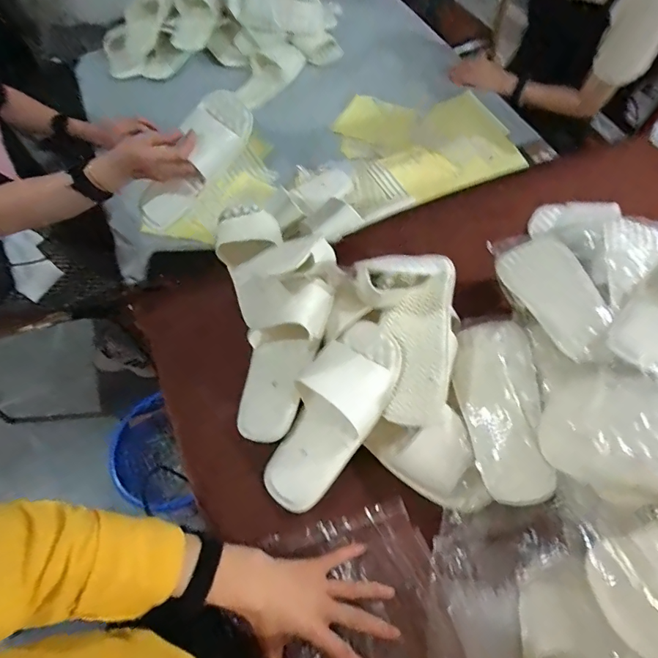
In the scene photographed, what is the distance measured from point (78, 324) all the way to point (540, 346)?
1.029 meters

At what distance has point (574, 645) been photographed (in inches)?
16.56

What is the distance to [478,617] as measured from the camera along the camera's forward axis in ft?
1.597

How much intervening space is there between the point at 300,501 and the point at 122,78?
1.122 meters

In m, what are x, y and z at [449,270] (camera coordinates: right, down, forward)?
(0.167, -0.082, 0.612)

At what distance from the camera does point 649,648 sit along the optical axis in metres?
0.389

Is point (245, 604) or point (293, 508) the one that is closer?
point (245, 604)

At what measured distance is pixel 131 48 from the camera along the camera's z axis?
4.018 ft

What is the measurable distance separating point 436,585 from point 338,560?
0.113 metres

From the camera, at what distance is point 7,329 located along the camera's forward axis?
3.300 feet

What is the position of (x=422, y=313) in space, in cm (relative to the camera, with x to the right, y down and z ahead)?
(12.4, -2.1, 58.6)

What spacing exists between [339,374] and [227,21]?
3.678 feet

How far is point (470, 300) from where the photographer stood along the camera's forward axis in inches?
26.83

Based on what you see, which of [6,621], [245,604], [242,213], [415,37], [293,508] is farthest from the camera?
[415,37]

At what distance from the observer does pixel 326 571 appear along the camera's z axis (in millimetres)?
493

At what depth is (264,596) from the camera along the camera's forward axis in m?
0.416

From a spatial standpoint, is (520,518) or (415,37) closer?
(520,518)

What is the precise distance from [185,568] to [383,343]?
33.9 cm

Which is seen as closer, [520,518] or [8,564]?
[8,564]

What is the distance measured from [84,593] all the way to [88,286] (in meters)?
0.814

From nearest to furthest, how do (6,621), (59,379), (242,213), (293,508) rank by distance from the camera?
(6,621), (293,508), (242,213), (59,379)

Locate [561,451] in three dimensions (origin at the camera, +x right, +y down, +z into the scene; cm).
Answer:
(24.9, 13.1, 47.2)

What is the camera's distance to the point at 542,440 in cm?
48.4
